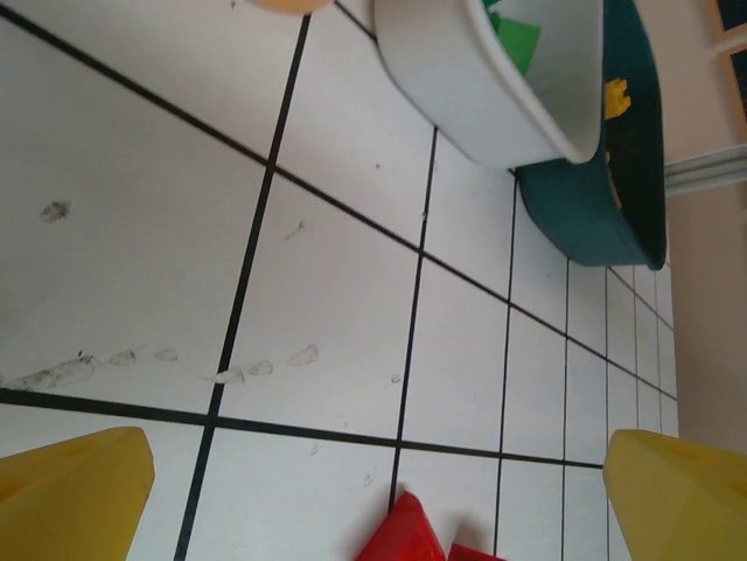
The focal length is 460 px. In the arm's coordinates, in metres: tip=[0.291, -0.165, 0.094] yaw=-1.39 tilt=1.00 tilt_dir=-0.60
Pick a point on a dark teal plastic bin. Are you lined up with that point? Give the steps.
Dark teal plastic bin: pixel (569, 199)
Where the gripper would land if lowered vertically: (183, 420)
Gap right in the picture ≈ 0.246 m
Gap up in the picture ≈ 0.133 m
Picture right, in the arm's axes = (cos(yaw), sin(yaw)) = (cos(-1.39), sin(-1.39)) = (0.180, -0.984)
Picture up, in the arm's axes = (-sin(yaw), cos(yaw)) = (0.984, 0.180)
Move = gap right × picture right + gap up × picture up = 0.246 × (0.180, -0.984) + 0.133 × (0.984, 0.180) = (0.175, -0.218) m
New position = tip + move = (0.291, -0.165) + (0.175, -0.218) = (0.466, -0.383) m
Distance to move = √(0.175² + (-0.218)²) = 0.280 m
Lined up (within 0.02 m)? 0.280 ≥ 0.02, so no
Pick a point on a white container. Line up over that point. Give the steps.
White container: pixel (509, 119)
Where the gripper would land if lowered vertically: (183, 420)
Gap right in the picture ≈ 0.138 m
Gap up in the picture ≈ 0.144 m
Picture right, in the arm's axes = (cos(yaw), sin(yaw)) = (cos(-1.39), sin(-1.39)) = (0.180, -0.984)
Picture up, in the arm's axes = (-sin(yaw), cos(yaw)) = (0.984, 0.180)
Move = gap right × picture right + gap up × picture up = 0.138 × (0.180, -0.984) + 0.144 × (0.984, 0.180) = (0.167, -0.110) m
New position = tip + move = (0.291, -0.165) + (0.167, -0.110) = (0.458, -0.275) m
Distance to move = √(0.167² + (-0.110)²) = 0.200 m
Lined up to begin with (within 0.02 m)? 0.200 ≥ 0.02, so no
